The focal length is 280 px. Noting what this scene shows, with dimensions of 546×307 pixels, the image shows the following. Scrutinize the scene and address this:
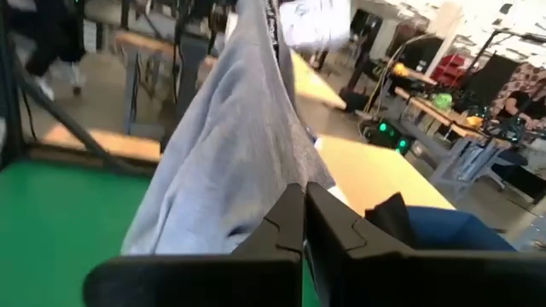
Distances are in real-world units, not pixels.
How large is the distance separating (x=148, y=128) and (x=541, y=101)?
149.60 inches

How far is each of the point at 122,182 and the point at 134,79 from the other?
1.43 metres

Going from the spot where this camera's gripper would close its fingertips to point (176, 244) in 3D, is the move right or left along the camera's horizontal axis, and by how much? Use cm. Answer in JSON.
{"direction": "left", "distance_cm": 6.1}

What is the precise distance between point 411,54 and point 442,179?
242.6 centimetres

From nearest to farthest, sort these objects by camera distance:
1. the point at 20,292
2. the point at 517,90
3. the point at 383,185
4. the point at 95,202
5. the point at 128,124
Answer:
1. the point at 20,292
2. the point at 95,202
3. the point at 383,185
4. the point at 128,124
5. the point at 517,90

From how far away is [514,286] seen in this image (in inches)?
1.36

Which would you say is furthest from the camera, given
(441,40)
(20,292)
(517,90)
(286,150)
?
(441,40)

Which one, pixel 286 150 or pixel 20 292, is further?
pixel 20 292

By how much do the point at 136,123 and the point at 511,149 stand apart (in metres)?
3.49

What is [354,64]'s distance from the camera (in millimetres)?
5047

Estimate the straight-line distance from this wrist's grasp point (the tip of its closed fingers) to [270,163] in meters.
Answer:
0.03

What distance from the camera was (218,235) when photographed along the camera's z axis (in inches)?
5.34

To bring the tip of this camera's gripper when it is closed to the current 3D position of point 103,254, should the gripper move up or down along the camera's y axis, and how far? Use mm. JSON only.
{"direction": "down", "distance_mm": 182}

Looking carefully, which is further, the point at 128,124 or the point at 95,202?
the point at 128,124

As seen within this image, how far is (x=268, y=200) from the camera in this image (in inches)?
5.04

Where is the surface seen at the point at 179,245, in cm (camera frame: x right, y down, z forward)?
(-4.8, 4.8, 14.3)

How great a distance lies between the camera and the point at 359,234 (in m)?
0.06

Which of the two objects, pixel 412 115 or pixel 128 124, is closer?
pixel 128 124

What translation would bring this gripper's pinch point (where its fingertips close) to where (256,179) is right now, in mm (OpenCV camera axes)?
(-18, -6, 25)

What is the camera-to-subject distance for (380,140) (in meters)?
3.65

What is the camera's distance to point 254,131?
0.14 m

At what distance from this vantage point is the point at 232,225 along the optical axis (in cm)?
13.3

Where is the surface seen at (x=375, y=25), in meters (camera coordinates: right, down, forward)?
(1.842, -2.276, 4.817)

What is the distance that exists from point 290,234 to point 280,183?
2.53 inches

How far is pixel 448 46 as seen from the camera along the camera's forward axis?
4.32m

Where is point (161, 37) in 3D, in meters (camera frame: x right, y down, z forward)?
(-0.798, -0.845, 1.986)

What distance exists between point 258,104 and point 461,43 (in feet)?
17.56
